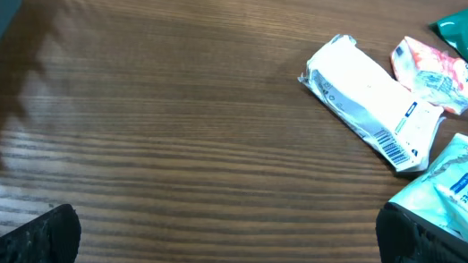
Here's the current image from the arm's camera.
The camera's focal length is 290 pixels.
Prompt: Please compute the straight-line distance between the printed barcode at pixel (395,152) and the white packet at pixel (395,121). (Unit: mm) Reply in plain English.
Response: Best guess: 25 millimetres.

Prompt: Next: overall length of the white packet at pixel (395,121). (Unit: mm) Reply in plain English.
Response: I'd put the white packet at pixel (395,121) at 118 millimetres.

Prompt: Which of the white packet at pixel (395,121) and the teal packet at pixel (460,196) is the camera farther from? Reply in plain English.
Response: The white packet is the more distant one.

